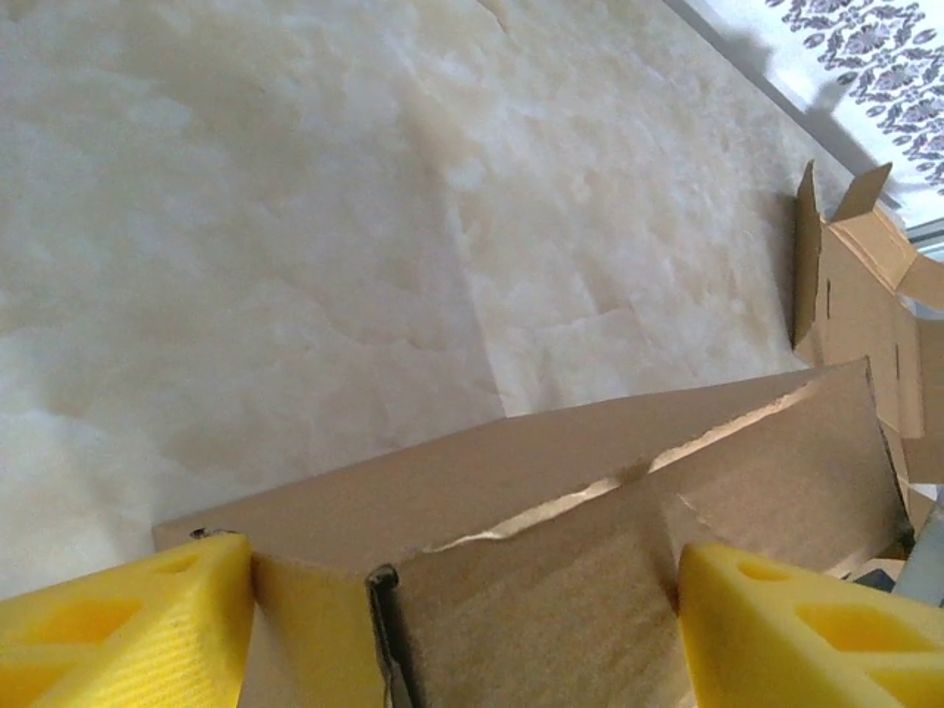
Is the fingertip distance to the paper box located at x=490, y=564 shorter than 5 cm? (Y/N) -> Y.
